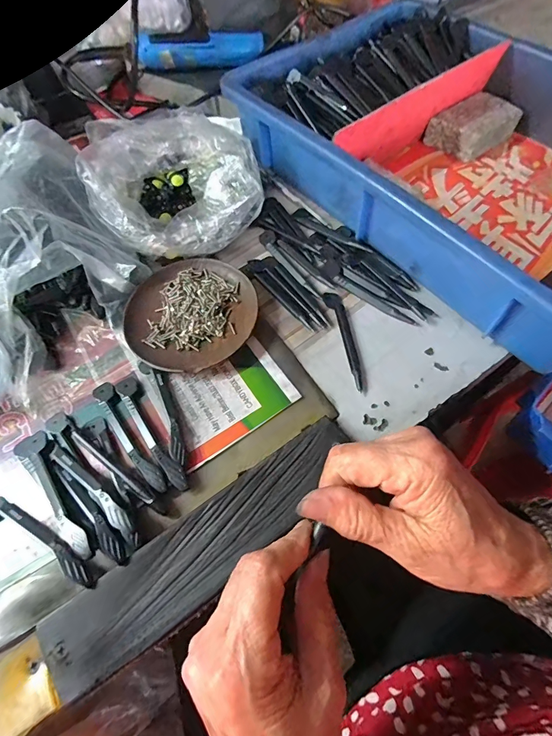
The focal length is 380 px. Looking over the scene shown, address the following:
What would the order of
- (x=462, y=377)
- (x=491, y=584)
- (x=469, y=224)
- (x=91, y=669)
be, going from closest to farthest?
(x=491, y=584) → (x=91, y=669) → (x=462, y=377) → (x=469, y=224)

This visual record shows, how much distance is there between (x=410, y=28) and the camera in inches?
17.66

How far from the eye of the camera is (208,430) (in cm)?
29.1

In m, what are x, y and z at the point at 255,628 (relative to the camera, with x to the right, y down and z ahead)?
(-0.008, 0.106, 0.153)

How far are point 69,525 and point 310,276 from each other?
0.902 feet

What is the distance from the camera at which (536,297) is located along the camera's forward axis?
0.24m

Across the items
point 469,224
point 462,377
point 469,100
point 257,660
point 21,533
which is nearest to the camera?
point 257,660

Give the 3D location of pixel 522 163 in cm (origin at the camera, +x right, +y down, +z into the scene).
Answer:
(27.8, -23.1, 42.6)

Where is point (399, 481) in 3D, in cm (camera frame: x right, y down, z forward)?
(5.8, 5.3, 17.5)

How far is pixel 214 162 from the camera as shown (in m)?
0.37

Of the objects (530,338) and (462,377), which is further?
(462,377)

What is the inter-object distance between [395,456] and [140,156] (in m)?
0.36

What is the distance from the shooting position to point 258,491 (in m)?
0.26

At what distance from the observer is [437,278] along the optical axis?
32.5 cm

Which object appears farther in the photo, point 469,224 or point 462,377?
point 469,224

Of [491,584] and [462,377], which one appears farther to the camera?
[462,377]

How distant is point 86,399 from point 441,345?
300 millimetres

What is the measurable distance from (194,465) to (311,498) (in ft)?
0.40

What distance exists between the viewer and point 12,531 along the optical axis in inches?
10.30

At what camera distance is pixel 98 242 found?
0.33 metres

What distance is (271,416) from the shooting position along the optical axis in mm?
293

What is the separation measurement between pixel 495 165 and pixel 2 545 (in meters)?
0.59

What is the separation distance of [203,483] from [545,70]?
1.813ft
